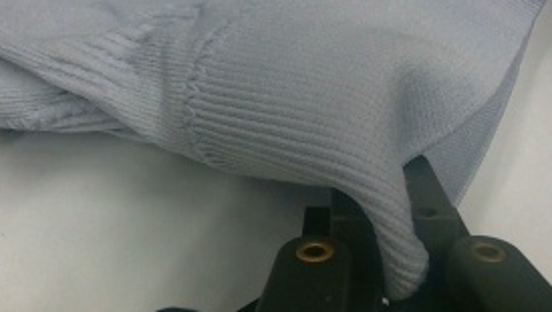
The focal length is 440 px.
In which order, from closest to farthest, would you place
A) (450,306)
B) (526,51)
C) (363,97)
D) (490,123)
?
1. (450,306)
2. (363,97)
3. (490,123)
4. (526,51)

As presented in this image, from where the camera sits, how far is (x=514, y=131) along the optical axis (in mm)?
136

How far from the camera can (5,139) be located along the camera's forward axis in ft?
0.490

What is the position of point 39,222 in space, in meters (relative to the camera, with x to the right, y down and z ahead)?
(-0.070, 0.020, 0.140)

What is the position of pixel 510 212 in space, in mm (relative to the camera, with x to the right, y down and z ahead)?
(72, 17, 125)

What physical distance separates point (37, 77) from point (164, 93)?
0.044 meters

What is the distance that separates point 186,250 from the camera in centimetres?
13.1

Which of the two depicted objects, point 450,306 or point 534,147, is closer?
point 450,306

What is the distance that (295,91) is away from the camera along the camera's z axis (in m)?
0.093

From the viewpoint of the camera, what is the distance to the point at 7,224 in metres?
0.140

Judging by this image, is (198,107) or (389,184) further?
(198,107)

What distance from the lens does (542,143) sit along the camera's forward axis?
13.3 cm

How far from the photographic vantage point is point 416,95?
0.102 metres

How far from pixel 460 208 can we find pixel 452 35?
2.12 inches

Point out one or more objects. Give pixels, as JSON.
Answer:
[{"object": "ribbed knit", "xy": [311, 57]}]

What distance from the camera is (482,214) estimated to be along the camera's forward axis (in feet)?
0.409

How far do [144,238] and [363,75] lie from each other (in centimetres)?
8.2

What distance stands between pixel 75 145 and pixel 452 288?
0.396 feet
